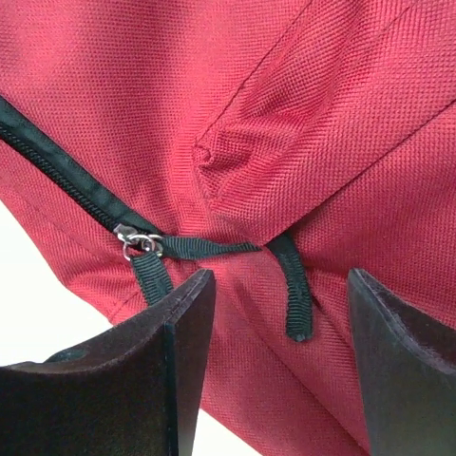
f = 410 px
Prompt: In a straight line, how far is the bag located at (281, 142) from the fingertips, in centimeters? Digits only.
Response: 4.9

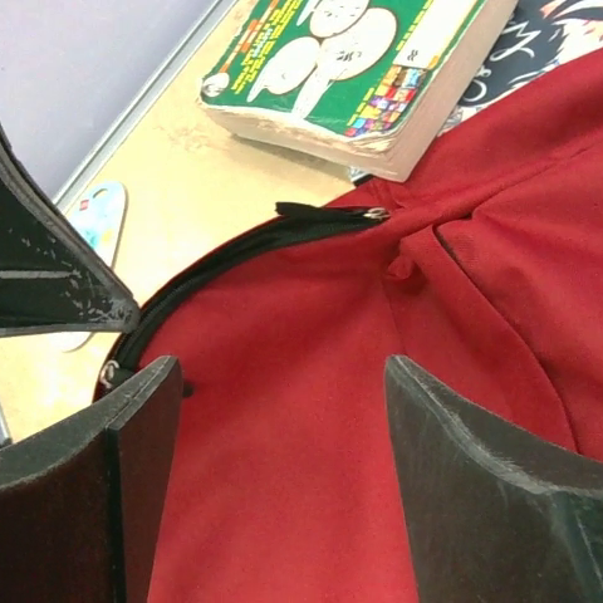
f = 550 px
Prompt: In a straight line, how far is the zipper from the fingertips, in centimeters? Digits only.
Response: 14.6

